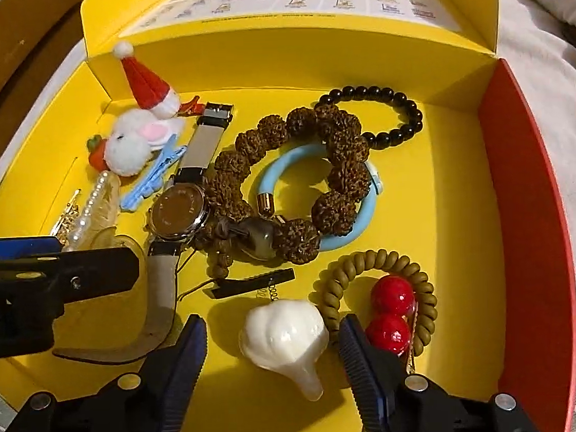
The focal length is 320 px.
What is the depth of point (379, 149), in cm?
17.7
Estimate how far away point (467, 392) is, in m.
0.12
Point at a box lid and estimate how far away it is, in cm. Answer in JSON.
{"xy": [304, 0], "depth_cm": 19.7}
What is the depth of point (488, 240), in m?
0.14
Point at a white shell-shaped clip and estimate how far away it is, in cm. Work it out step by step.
Pixel: (286, 339)
Opposite edges: (239, 342), (323, 352)
Apparent span = √((323 − 239)² + (352 − 342)²) = 85 px
Physical span ≈ 3.2 cm
Depth = focal length × physical span ÷ apparent span = 320 × 3.2 ÷ 85 = 12.0 cm
